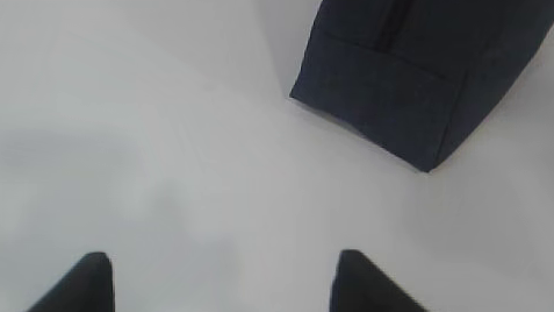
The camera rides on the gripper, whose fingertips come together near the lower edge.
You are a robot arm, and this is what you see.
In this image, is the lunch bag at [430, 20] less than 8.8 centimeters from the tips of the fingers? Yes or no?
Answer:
no
